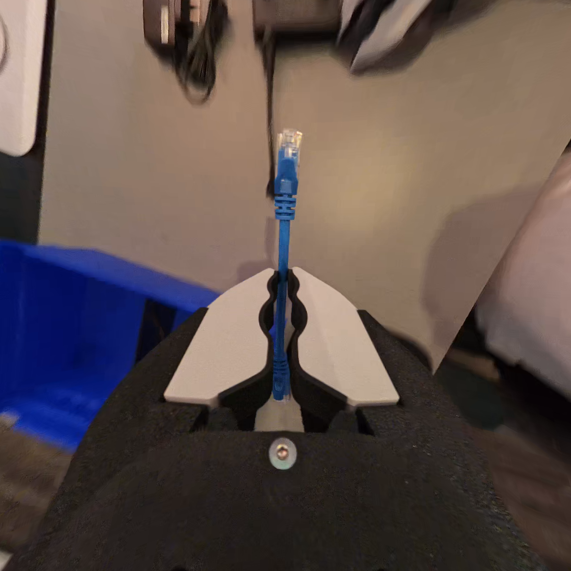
Checking: how far is the surface at 178,330 from the surface at 141,386? A rough figure will do.

0.02 m

Any idea how far the surface at 422,230 is from the surface at 205,421? A rough figure will do.

0.30 m

How far away from the viewer does the surface at 178,330 sit? A rough figure will do.

0.08 m

distance camera the surface at 141,386
A rough figure will do.

0.07 m

How far away does the surface at 506,224 sit from the point where this was shot? A rough figure will do.

0.27 m

Depth comparison between the surface at 422,230 and the surface at 536,535: which is farther?

the surface at 536,535

Now find how far the surface at 536,535 is from the surface at 506,224. A rough figure will do.

1.90 m

